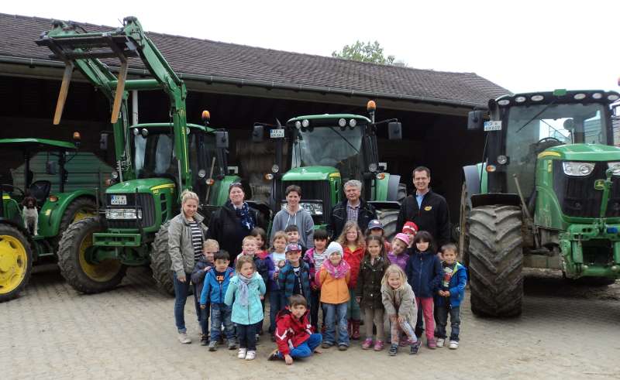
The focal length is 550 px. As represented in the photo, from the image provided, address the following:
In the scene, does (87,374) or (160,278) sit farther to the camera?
(160,278)

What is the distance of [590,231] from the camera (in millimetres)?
5391

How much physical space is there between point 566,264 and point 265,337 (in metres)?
3.10

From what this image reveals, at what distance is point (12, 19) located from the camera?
1271 cm

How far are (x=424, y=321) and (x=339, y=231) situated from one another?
4.23ft

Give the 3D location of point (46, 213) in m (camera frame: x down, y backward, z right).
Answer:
(0.36, -8.52, -4.12)

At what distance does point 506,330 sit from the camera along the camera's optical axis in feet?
17.9

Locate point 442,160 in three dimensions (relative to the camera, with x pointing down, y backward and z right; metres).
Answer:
(-1.00, -18.52, 4.51)

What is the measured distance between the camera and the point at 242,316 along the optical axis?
482cm

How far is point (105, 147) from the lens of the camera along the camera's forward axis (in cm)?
891

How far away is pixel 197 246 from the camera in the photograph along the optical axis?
5.49 metres

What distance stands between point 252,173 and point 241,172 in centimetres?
41

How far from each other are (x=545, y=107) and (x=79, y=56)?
6.05 metres

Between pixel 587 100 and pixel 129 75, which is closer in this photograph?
pixel 587 100

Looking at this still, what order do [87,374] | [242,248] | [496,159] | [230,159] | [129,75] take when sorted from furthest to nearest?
1. [230,159]
2. [129,75]
3. [496,159]
4. [242,248]
5. [87,374]

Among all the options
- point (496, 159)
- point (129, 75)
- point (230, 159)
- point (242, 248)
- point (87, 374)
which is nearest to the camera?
point (87, 374)

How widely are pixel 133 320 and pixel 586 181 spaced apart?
5.15 meters

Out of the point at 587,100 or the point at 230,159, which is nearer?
the point at 587,100

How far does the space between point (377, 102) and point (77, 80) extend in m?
6.84

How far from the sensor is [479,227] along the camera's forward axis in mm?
5711

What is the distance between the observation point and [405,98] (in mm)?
13305

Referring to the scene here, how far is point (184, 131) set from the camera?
802 cm

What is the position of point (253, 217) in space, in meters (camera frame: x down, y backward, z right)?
(0.32, -6.38, -0.66)
